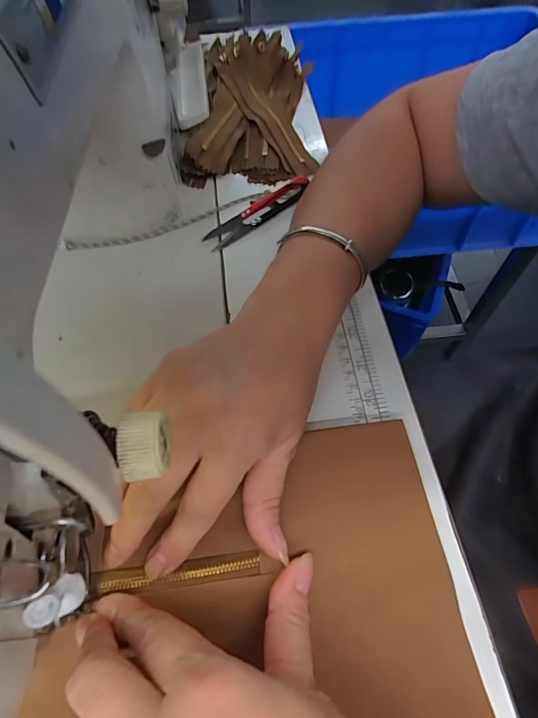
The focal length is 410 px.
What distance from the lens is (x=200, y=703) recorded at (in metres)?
0.140

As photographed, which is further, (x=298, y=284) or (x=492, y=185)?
(x=492, y=185)

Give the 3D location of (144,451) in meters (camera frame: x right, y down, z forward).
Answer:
(-0.036, 0.027, 0.119)

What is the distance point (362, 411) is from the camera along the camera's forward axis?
0.264 m

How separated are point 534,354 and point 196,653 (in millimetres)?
470

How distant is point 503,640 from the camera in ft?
1.075

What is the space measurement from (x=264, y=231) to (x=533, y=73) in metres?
0.197

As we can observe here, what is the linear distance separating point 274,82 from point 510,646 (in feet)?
1.826

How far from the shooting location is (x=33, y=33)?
126 mm

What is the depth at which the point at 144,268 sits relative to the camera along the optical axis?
12.80 inches

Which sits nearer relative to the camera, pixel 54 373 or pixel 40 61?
pixel 40 61

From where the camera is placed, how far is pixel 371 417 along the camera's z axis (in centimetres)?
26.2

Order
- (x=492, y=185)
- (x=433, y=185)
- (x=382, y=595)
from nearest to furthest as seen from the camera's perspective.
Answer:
(x=382, y=595) < (x=492, y=185) < (x=433, y=185)

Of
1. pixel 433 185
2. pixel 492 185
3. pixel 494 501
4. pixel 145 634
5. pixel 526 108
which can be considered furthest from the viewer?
pixel 494 501

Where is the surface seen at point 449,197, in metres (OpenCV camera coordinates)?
(0.138, -0.124, 0.318)

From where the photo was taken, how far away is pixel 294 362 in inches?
8.54

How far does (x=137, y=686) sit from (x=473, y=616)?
0.161m

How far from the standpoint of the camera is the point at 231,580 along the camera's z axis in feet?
0.705

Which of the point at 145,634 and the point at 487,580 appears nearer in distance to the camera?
the point at 145,634

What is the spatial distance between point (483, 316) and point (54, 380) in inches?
37.07

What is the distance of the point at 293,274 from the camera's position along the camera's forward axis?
247 millimetres

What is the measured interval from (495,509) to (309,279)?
272 mm

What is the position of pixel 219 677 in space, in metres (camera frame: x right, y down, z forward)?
(-0.017, 0.113, 0.147)
